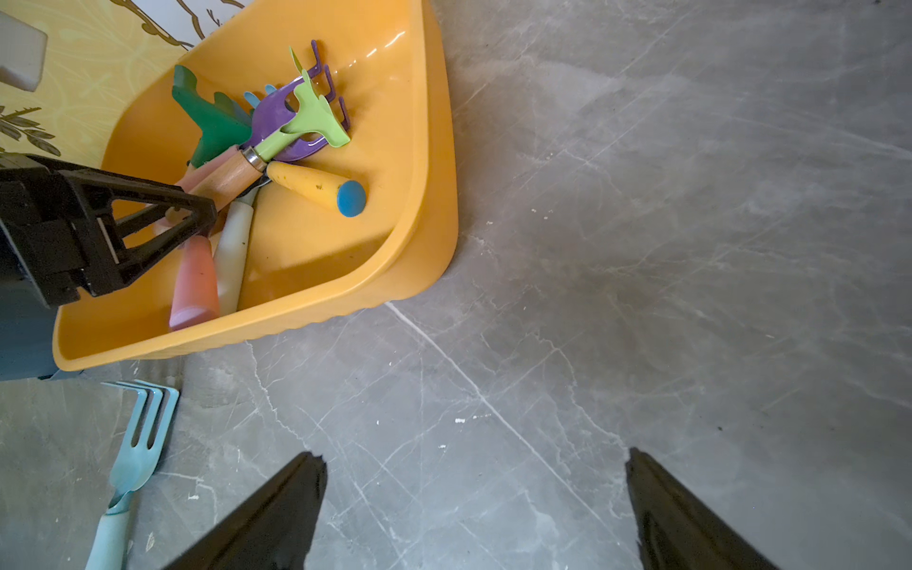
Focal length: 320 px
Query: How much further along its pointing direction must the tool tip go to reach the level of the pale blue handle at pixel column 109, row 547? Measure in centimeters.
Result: About 8.2 centimeters, forward only.
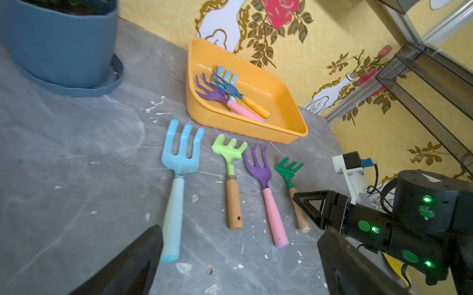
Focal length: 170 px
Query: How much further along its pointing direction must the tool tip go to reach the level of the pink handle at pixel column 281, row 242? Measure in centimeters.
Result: About 12.5 centimeters, forward only.
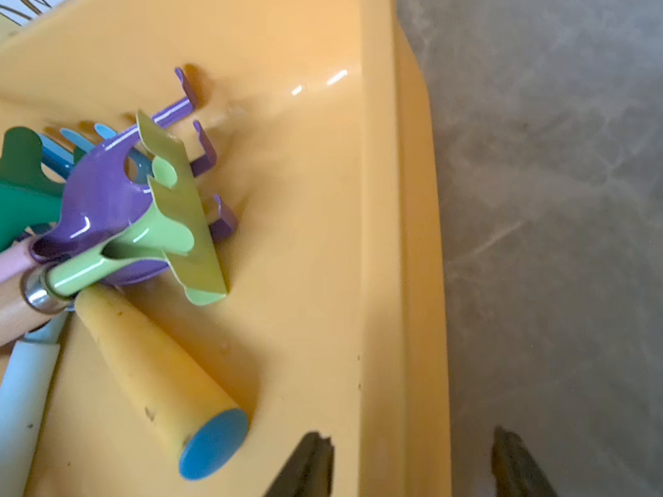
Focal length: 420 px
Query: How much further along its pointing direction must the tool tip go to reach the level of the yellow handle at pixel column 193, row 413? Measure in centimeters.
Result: About 3.7 centimeters, forward only.
